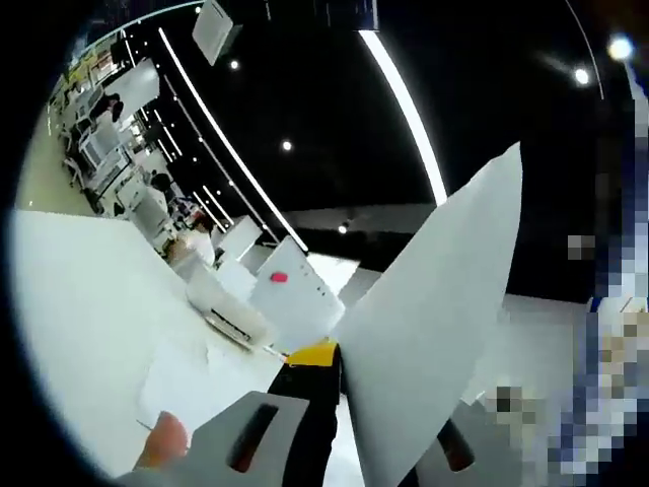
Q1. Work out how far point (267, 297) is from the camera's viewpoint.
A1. roughly 120.6 centimetres

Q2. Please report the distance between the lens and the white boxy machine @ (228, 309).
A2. roughly 72.8 centimetres

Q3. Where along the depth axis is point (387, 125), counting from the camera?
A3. roughly 199.4 centimetres

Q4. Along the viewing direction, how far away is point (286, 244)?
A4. roughly 127.8 centimetres

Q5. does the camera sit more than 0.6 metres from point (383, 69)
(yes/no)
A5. yes

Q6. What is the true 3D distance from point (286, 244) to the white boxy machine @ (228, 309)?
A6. roughly 61.8 centimetres

